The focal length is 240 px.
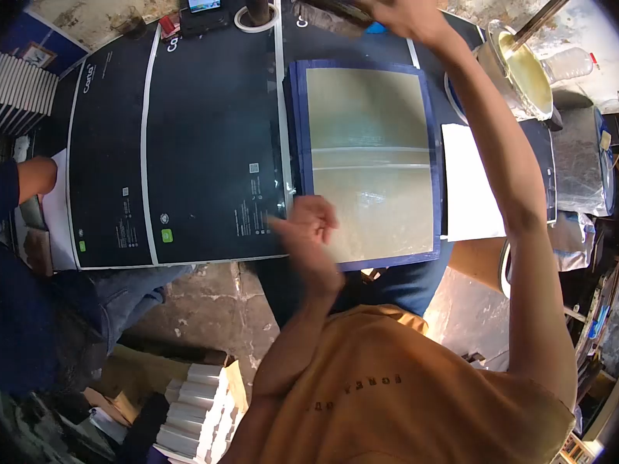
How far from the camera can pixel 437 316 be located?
1.434m

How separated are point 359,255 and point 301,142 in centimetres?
17.6

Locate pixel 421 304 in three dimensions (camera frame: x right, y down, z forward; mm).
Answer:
(272, 176, 514)

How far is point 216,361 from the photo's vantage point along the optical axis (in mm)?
1375

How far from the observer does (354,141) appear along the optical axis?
0.307 m

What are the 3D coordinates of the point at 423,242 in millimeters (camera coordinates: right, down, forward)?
(174, 16, 334)

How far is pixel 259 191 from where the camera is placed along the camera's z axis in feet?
1.305

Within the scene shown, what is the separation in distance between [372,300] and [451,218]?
0.856 ft

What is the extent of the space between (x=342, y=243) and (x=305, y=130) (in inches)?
6.45

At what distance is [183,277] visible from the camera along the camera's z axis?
1.248m

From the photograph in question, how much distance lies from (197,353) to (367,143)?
1671 millimetres

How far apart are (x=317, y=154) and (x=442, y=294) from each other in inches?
60.00

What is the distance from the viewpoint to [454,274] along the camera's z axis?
138.9cm

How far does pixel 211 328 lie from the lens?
1.327 m

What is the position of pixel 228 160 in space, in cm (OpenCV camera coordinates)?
(-14.2, -12.4, 38.6)

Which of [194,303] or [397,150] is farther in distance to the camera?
[194,303]

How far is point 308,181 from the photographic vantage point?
0.315 meters

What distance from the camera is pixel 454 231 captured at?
0.425m

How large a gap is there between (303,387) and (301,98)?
0.403m
